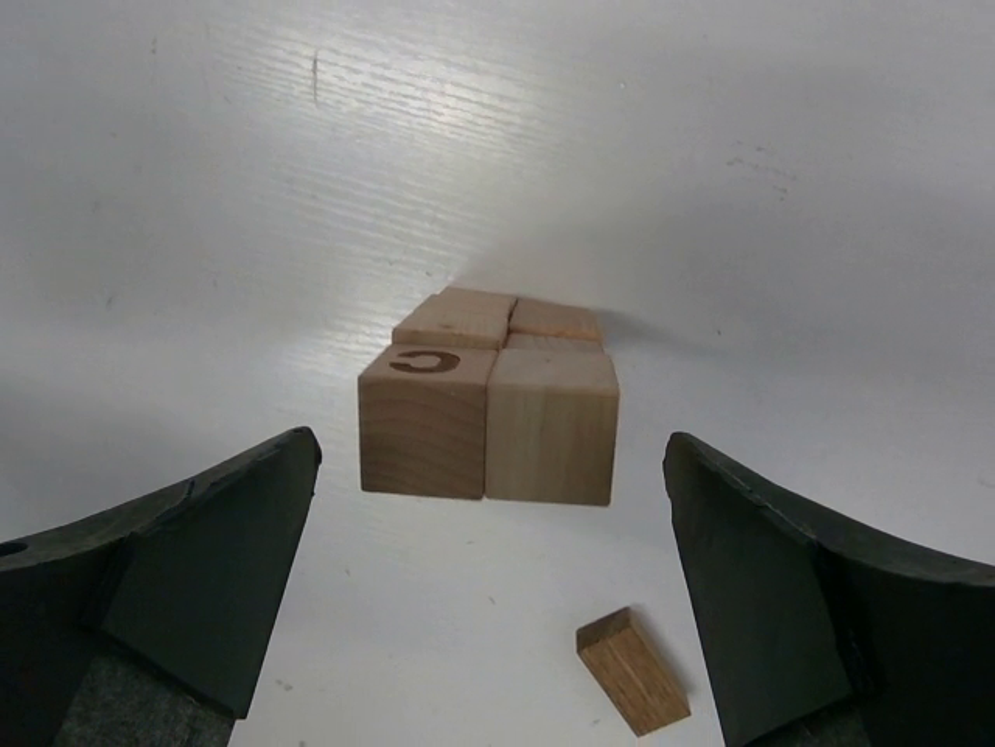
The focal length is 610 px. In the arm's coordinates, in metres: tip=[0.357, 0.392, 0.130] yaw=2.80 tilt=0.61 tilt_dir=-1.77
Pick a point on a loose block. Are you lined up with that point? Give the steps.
Loose block: pixel (631, 671)
Where the gripper would land, going straight down: (488, 446)
Gap right in the picture ≈ 0.051 m
Gap up in the picture ≈ -0.154 m
Picture right, in the arm's axes = (cos(yaw), sin(yaw)) = (cos(2.80), sin(2.80)) = (-0.942, 0.335)
Picture up, in the arm's axes = (-sin(yaw), cos(yaw)) = (-0.335, -0.942)
Move = gap right × picture right + gap up × picture up = 0.051 × (-0.942, 0.335) + (-0.154) × (-0.335, -0.942) = (0.004, 0.162) m
Goal = tip + move = (0.357, 0.392) + (0.004, 0.162) = (0.361, 0.554) m
Length of the move = √(0.004² + 0.162²) = 0.162 m
Lined up (within 0.02 m)? 0.162 ≥ 0.02, so no
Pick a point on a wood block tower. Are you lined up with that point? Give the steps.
Wood block tower: pixel (485, 403)
Where the gripper would land, going straight down: (488, 446)
Gap right in the picture ≈ 0.001 m
Gap up in the picture ≈ 0.014 m
Picture right, in the arm's axes = (cos(yaw), sin(yaw)) = (cos(2.80), sin(2.80)) = (-0.942, 0.335)
Picture up, in the arm's axes = (-sin(yaw), cos(yaw)) = (-0.335, -0.942)
Move = gap right × picture right + gap up × picture up = 0.001 × (-0.942, 0.335) + 0.014 × (-0.335, -0.942) = (-0.006, -0.013) m
Goal = tip + move = (0.357, 0.392) + (-0.006, -0.013) = (0.351, 0.379) m
Length of the move = √((-0.006)² + (-0.013)²) = 0.014 m
Lined up (within 0.02 m)? 0.014 < 0.02, so yes
